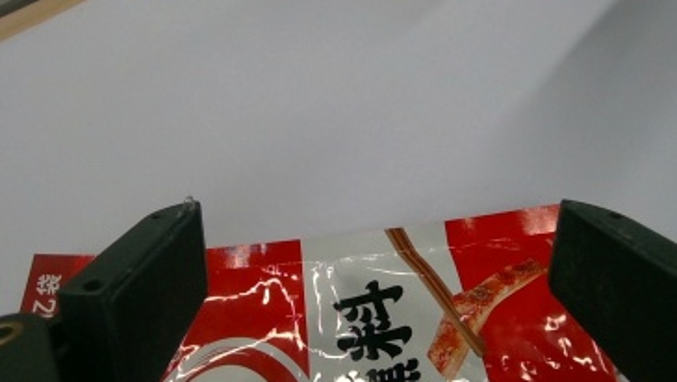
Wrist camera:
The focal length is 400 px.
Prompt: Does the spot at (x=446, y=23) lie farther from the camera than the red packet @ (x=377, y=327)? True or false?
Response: True

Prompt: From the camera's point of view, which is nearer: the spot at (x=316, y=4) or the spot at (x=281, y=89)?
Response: spot at (x=281, y=89)

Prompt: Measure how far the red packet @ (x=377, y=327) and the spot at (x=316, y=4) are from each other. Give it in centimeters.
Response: 23.4

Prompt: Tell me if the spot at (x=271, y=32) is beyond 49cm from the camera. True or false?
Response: False

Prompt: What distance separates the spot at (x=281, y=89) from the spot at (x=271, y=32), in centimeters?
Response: 6.1

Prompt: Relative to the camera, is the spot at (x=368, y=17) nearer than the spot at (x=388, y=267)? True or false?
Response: False

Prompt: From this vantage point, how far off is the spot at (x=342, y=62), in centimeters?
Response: 24.6

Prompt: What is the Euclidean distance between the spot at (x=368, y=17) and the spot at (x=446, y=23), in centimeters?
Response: 5.2

